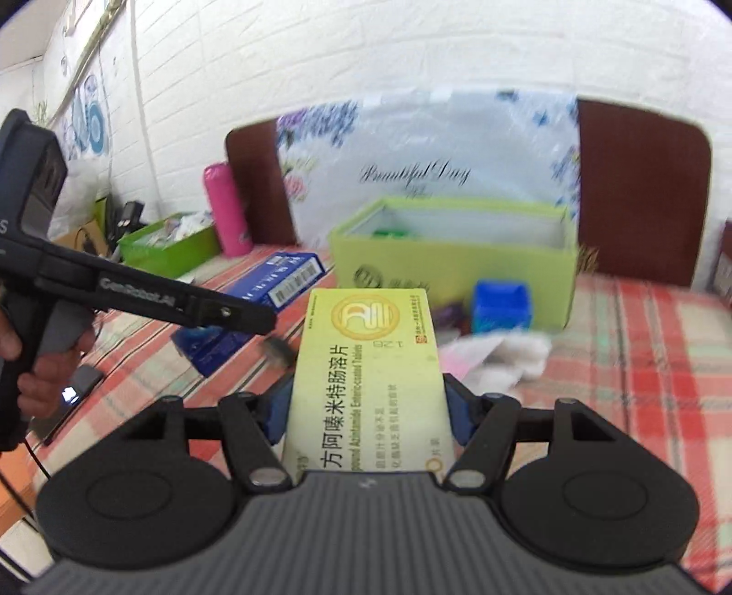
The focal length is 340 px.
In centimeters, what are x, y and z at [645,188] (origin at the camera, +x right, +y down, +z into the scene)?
(36.1, -14.2, 31.4)

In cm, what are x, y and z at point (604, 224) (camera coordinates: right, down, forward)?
(31.8, -9.8, 36.8)

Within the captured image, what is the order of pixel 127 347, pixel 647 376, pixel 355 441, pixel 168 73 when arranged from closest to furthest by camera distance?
pixel 355 441 → pixel 647 376 → pixel 127 347 → pixel 168 73

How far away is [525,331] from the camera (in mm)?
276

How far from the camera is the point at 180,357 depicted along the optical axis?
1.205 feet

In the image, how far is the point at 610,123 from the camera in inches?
11.94

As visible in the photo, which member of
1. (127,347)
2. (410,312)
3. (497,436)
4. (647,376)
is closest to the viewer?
(497,436)

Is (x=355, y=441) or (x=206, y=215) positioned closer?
(x=355, y=441)

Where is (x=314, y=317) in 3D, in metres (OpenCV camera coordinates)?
(-0.024, 0.009, 0.153)

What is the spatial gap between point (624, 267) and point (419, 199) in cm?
31.9

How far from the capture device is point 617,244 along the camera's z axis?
369 millimetres

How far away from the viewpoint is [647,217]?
32.9 centimetres

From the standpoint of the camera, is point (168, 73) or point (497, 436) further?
point (168, 73)

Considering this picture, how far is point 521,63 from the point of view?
0.337 metres

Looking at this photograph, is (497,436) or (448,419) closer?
(497,436)

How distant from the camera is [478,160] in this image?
1.360 feet

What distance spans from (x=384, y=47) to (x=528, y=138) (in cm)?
24.9

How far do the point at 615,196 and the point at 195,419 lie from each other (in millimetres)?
483

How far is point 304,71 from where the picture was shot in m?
0.476

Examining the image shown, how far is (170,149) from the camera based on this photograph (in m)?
0.718

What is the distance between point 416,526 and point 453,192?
0.464 m

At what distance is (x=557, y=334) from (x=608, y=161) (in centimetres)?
23.9

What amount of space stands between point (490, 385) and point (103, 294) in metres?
0.263
